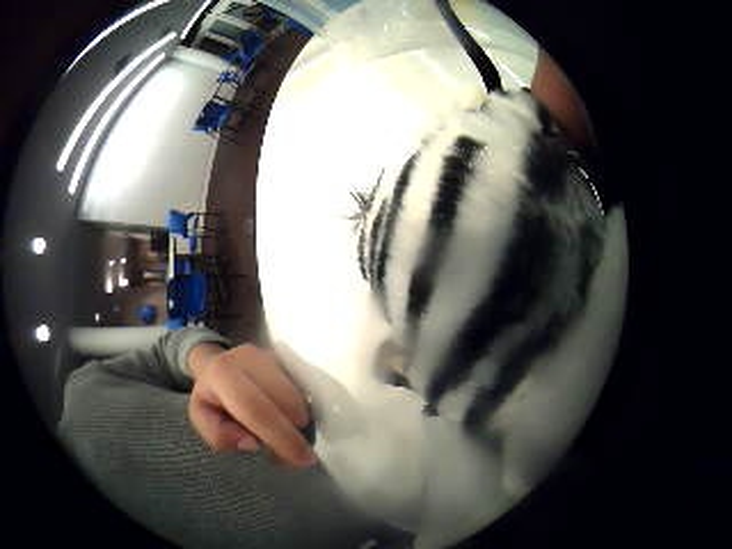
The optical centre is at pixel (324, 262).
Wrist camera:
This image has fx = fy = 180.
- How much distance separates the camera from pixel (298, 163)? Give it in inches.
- 5.7 in
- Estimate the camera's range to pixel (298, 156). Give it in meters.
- 0.145 m
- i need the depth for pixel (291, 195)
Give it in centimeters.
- 14.6 cm
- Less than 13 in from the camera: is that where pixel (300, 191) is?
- yep
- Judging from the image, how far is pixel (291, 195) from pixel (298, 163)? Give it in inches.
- 1.2 in
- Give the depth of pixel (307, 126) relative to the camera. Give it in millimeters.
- 140 mm
